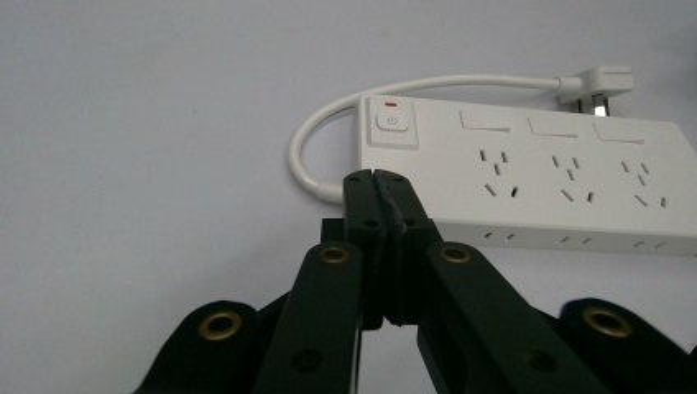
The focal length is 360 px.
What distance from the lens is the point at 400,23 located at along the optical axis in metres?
0.300

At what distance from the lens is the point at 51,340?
15.2 centimetres

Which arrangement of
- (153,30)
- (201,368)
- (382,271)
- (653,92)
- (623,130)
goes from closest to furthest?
(201,368) < (382,271) < (623,130) < (153,30) < (653,92)

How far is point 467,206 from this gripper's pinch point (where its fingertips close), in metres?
0.087

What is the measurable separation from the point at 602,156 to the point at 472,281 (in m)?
0.197

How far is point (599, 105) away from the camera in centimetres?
25.0

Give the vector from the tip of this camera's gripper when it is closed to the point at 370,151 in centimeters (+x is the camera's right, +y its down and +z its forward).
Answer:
(0.2, -2.7, 8.2)

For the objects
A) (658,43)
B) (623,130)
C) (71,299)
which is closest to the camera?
(71,299)

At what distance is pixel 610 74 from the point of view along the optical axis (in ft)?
0.783

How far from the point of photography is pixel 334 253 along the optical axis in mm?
78

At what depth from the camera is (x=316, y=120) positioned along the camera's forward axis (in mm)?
225

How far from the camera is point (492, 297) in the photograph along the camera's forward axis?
0.207 feet

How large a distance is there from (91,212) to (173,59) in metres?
0.122

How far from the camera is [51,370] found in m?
0.146

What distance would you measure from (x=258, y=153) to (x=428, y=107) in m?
0.106

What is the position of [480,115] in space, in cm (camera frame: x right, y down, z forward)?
(8.0, -5.0, 21.6)

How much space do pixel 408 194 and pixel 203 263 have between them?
0.122 m

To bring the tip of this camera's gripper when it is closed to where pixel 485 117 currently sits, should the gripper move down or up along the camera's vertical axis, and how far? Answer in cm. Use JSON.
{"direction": "up", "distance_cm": 5.1}

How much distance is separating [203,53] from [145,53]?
0.126 ft

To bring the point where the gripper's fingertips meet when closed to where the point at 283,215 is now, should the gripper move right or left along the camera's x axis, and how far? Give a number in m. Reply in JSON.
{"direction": "left", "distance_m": 0.045}

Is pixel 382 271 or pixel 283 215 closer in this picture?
pixel 382 271

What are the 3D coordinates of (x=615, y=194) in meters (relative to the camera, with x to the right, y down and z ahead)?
(0.149, -0.002, 0.198)

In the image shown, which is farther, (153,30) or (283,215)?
(153,30)

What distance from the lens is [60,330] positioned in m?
0.154

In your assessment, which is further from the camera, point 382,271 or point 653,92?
point 653,92

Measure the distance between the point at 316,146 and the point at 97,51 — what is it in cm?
16.8

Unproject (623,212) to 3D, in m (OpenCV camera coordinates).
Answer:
(0.149, 0.008, 0.192)
